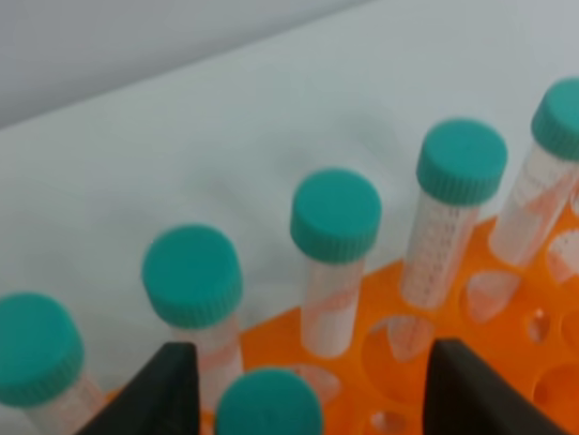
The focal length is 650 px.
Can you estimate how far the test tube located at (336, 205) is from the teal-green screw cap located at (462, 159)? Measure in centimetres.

3.5

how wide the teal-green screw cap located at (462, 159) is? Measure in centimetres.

2.1

